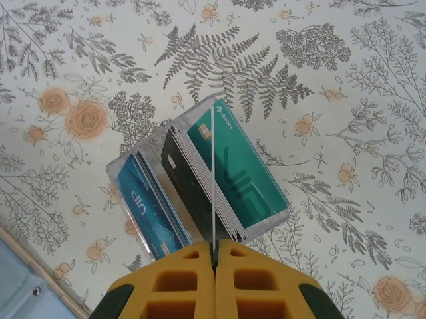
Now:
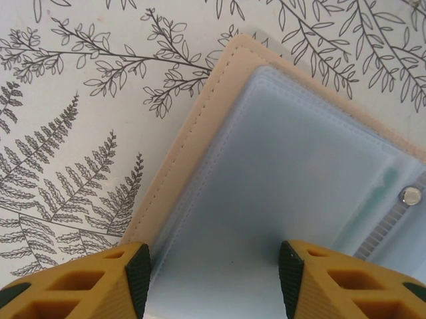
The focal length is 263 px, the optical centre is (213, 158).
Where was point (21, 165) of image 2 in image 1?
out of view
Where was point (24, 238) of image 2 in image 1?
out of view
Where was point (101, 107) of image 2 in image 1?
out of view
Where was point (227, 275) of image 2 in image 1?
out of view
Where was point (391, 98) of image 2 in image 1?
[40, 247]
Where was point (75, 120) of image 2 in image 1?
out of view
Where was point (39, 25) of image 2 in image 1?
out of view
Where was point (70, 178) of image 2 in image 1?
out of view
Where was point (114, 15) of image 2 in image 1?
out of view
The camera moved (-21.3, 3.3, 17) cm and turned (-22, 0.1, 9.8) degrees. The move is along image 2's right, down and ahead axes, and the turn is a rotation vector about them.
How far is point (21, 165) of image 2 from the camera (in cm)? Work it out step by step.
Match in image 1: out of view, so can't triangulate
Estimated depth ≈ 10.0 cm
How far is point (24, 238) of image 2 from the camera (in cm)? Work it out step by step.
Match in image 1: out of view, so can't triangulate
Estimated depth ≈ 10.7 cm
